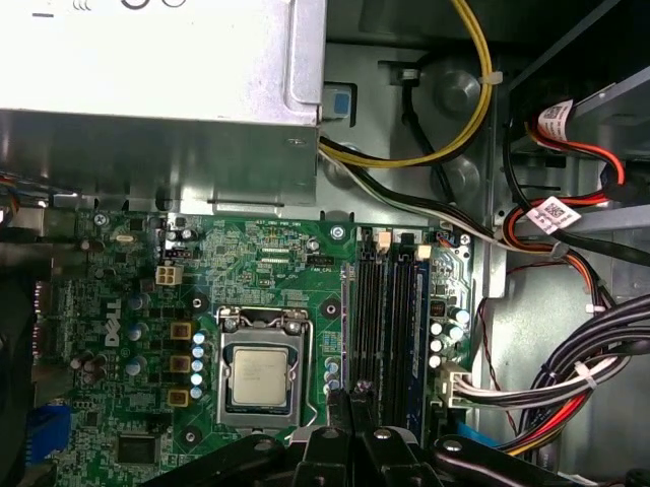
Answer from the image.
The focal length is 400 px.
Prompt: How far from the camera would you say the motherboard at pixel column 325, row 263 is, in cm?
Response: Its depth is about 23 cm.

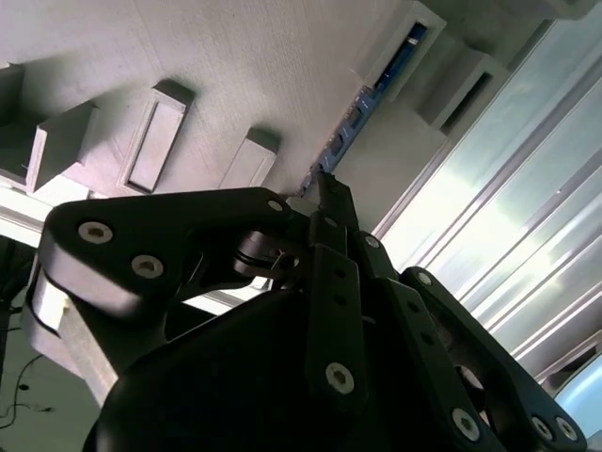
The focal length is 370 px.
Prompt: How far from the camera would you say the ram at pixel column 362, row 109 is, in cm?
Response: Its depth is about 16 cm.

